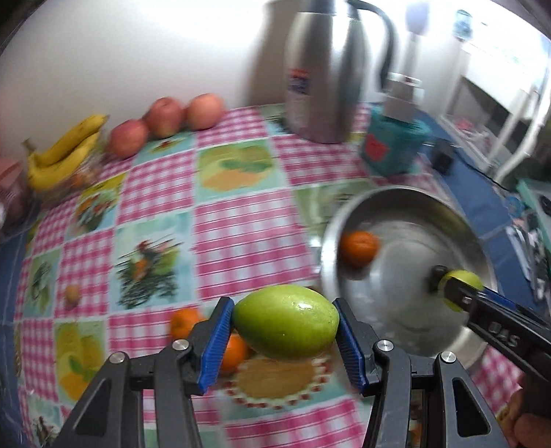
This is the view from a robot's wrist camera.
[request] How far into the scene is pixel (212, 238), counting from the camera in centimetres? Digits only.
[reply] 24.7
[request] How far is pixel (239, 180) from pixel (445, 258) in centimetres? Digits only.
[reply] 29.2
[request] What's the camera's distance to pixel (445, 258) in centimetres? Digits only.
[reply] 22.7
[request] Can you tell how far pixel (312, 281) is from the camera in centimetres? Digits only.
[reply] 21.8
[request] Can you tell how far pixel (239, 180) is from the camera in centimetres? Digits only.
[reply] 29.5
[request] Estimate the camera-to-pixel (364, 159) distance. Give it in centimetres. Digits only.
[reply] 32.6
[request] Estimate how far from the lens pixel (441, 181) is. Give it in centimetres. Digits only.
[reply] 30.7
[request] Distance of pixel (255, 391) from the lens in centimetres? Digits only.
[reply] 15.8
